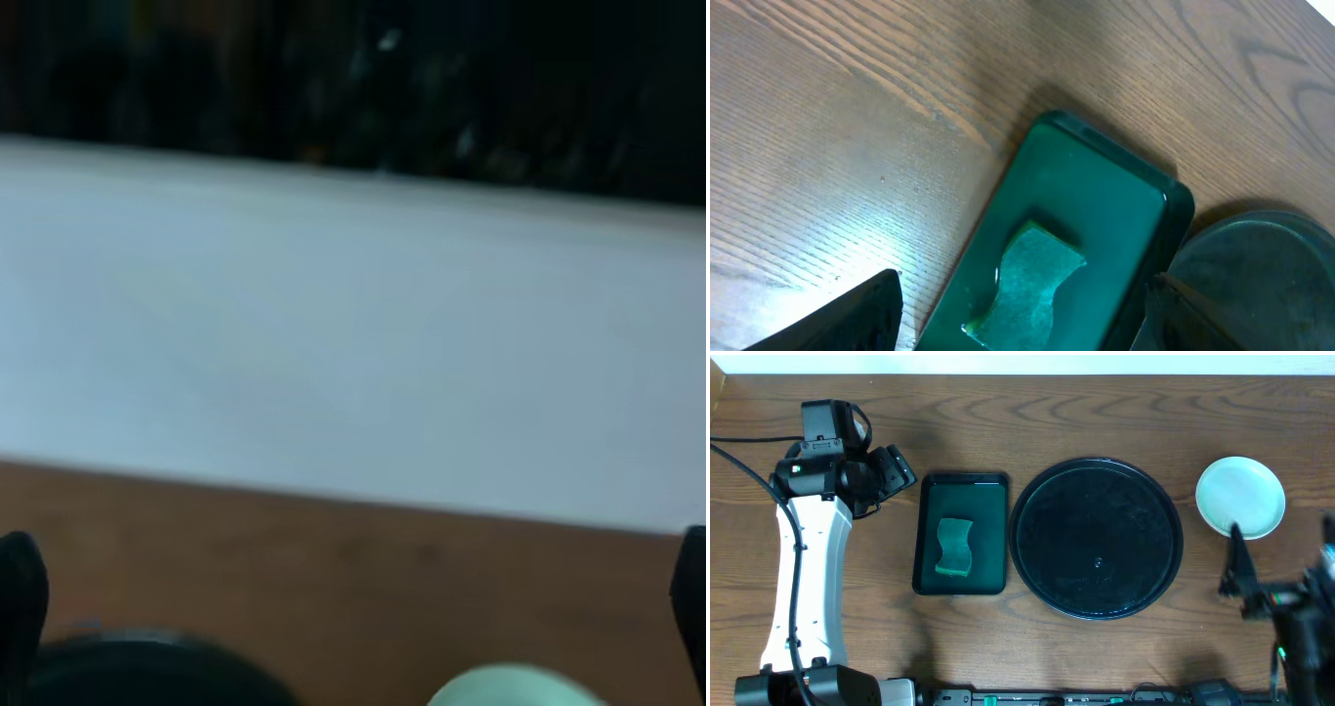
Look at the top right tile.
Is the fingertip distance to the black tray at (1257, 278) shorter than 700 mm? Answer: yes
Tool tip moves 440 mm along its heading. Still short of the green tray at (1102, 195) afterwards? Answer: no
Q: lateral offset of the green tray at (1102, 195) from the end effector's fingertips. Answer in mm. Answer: Approximately 80 mm to the right.
